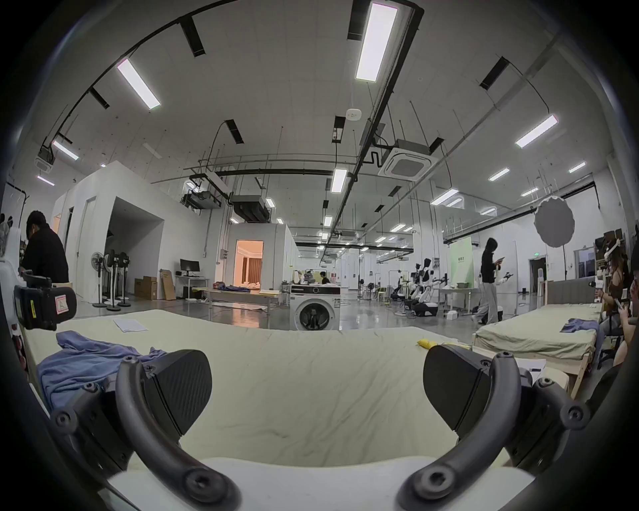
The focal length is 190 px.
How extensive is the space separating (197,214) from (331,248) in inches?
223.99

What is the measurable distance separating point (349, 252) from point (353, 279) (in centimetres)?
123.0

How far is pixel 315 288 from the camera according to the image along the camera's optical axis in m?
2.160

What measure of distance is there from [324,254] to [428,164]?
18.488 feet

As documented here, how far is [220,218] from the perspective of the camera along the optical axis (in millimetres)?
6440

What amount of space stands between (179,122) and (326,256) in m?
7.821

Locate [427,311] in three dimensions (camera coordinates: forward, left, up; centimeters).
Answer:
(429.8, -279.8, -143.7)

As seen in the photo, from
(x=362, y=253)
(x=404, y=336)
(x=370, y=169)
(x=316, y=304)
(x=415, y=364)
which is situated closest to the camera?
(x=415, y=364)

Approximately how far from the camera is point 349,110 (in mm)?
2244

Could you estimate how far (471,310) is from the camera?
4018 millimetres

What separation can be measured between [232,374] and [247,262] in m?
7.090

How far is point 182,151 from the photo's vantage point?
204.45 inches

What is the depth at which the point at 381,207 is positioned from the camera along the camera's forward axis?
30.663ft

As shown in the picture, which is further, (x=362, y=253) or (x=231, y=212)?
(x=362, y=253)

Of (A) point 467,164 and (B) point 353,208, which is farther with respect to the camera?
(B) point 353,208

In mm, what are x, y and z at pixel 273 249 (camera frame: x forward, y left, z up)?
(7113, 1768, 273)

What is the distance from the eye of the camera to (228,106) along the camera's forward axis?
373.3cm

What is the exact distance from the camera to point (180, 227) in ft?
16.605

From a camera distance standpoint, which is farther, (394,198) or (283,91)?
(394,198)

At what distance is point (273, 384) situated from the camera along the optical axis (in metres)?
0.482

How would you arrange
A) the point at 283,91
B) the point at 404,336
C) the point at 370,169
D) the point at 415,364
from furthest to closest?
the point at 370,169 > the point at 283,91 > the point at 404,336 > the point at 415,364

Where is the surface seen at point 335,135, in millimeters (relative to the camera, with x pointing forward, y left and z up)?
(5108, -501, 3747)

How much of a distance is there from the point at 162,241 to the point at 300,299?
4.920 metres
